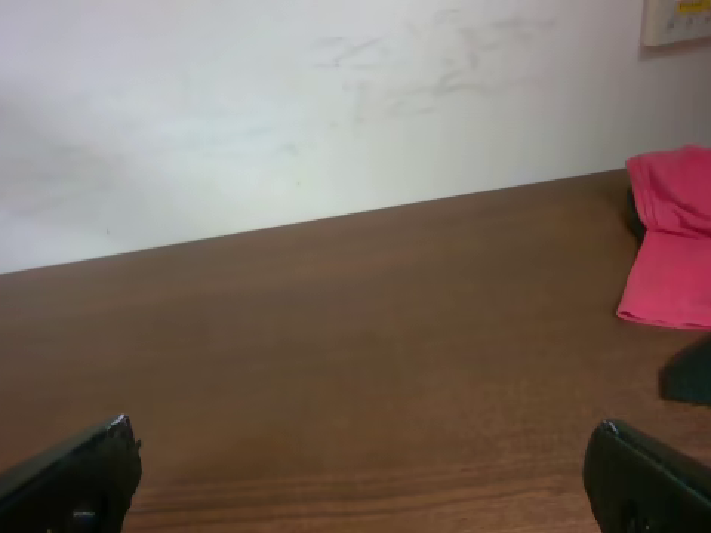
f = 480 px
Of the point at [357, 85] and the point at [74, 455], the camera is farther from the point at [357, 85].
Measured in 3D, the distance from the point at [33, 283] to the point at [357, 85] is 48 cm.
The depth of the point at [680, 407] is 29 cm.
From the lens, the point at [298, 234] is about 60 cm away.
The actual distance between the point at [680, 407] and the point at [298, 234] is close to 43 cm.
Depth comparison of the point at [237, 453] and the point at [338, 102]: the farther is the point at [338, 102].
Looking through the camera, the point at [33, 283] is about 62 cm away.
